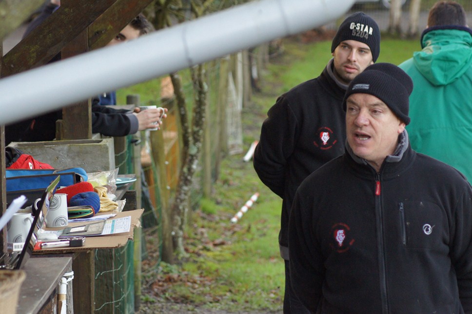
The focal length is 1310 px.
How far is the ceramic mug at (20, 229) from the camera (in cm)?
560.2
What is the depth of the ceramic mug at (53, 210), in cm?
621.5
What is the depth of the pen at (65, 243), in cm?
574.2
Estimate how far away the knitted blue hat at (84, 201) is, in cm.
664.5
